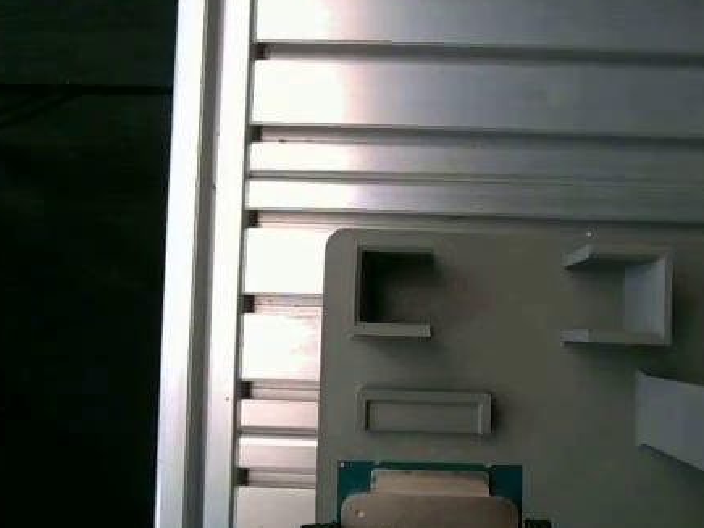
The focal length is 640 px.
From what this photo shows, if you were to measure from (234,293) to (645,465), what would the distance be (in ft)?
0.661

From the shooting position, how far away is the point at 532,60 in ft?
0.987

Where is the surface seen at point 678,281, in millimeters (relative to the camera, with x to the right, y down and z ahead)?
(148, 8, 281)

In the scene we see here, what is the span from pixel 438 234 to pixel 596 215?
7.4 centimetres

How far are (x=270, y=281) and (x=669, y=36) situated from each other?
21.9 cm

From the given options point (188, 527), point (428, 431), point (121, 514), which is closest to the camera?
point (428, 431)

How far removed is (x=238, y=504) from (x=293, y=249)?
0.395ft

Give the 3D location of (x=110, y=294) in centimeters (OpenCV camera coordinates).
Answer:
(-43.3, 5.6, 117.5)

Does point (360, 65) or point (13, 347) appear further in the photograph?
point (13, 347)

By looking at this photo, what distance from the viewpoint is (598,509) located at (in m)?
0.273

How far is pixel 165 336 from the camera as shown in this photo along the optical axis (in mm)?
301

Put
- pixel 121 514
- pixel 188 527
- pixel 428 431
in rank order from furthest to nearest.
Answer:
pixel 121 514
pixel 188 527
pixel 428 431

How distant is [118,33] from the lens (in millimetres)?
1218

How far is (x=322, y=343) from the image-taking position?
290 mm

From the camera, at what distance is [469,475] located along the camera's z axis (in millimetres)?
158

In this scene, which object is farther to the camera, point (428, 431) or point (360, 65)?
point (360, 65)

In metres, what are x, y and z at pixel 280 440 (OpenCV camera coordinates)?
(-0.033, 0.081, 0.294)

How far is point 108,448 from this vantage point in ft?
3.783

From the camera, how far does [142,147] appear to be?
3.915 ft

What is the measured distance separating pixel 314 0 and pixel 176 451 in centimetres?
22.1

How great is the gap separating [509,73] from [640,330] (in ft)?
0.434

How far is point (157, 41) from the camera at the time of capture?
1.210m

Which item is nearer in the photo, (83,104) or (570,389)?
(570,389)
